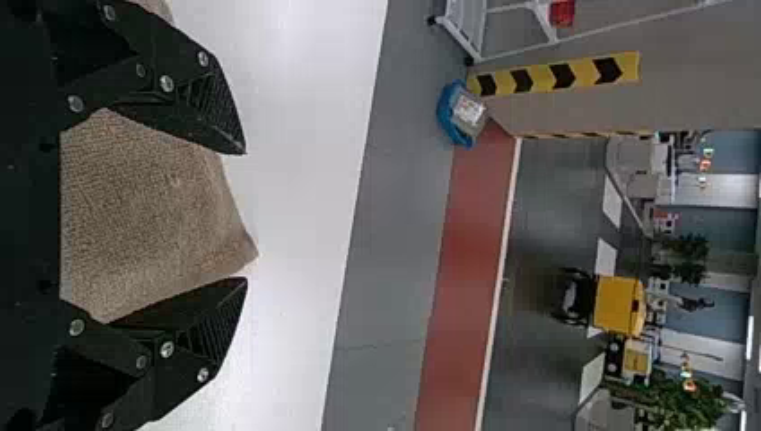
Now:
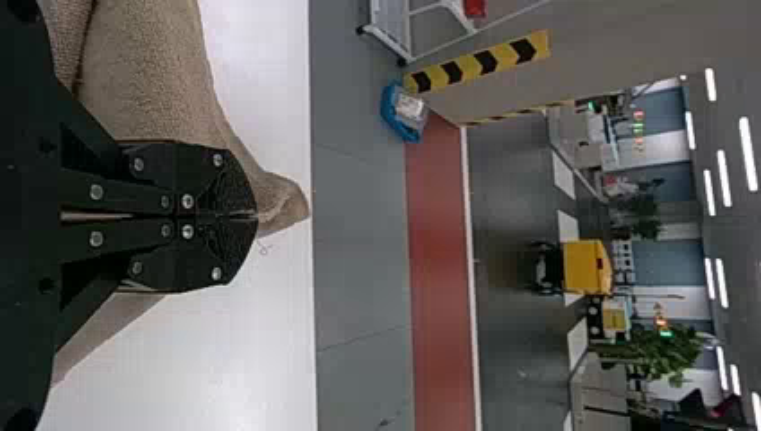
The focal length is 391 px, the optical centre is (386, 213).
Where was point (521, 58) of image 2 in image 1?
[603, 78]
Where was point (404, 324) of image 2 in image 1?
[419, 336]
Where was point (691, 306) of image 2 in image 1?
[723, 362]
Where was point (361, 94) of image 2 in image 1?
[420, 89]
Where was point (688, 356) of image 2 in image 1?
[709, 416]
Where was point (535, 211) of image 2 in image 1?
[575, 234]
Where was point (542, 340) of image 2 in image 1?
[556, 369]
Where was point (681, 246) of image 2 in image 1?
[724, 298]
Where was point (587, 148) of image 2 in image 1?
[644, 177]
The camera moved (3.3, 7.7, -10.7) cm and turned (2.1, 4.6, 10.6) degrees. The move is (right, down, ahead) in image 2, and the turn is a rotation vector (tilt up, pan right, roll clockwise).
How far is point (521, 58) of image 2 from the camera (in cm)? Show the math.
In image 1: (603, 78)
Lens distortion: small
With the camera's turn undone = (603, 78) rotated by (-2.1, -4.6, -10.6) degrees = (536, 66)
Parallax in x = 536 − 521 = 15 px
Pixels from centre = 536 − 386 = 150 px
Depth = (focal length × move right − pixels from centre × move ahead) ÷ parallax = (391 × 3.3 − 150 × (-10.7)) ÷ 15 = (1290.3 − (-1605)) ÷ 15 = 2895.3 ÷ 15 = 193.0 cm
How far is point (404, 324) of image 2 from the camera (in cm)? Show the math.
In image 1: (419, 336)
Lens distortion: small
With the camera's turn undone = (419, 336) rotated by (-2.1, -4.6, -10.6) degrees = (411, 346)
Parallax in y = 346 − 324 = 22 px
Pixels from centre = 346 − 213 = 133 px
Depth = (focal length × move down − pixels from centre × move ahead) ÷ parallax = (391 × 7.7 − 133 × (-10.7)) ÷ 22 = (3010.7 − (-1423.1)) ÷ 22 = 4433.8 ÷ 22 = 201.5 cm
